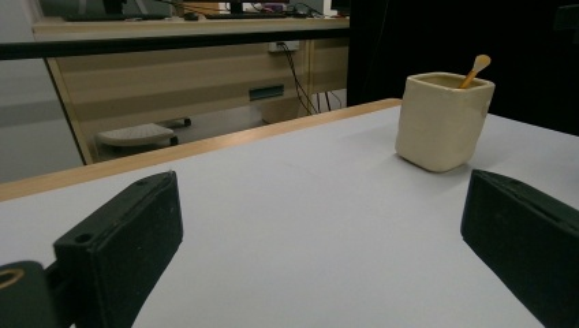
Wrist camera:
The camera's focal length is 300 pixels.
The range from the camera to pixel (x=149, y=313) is 20.3 cm.
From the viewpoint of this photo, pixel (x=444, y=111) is 33.0 cm away.
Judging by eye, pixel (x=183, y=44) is 100.8 cm from the camera.
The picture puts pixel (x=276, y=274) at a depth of 23.3 cm.
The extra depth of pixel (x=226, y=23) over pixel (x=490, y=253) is 121.8 cm.
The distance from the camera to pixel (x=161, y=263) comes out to 8.2 cm.
